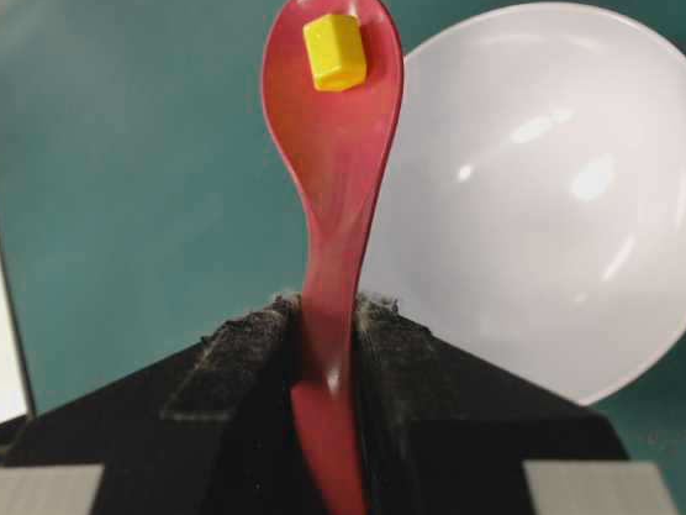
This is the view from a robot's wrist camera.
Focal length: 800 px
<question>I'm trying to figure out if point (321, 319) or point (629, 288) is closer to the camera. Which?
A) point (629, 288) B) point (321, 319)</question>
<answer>B)</answer>
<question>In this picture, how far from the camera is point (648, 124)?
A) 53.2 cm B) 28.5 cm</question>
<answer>B)</answer>
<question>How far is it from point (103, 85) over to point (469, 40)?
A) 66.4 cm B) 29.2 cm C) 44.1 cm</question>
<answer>B)</answer>
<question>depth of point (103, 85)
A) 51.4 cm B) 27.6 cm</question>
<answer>A)</answer>
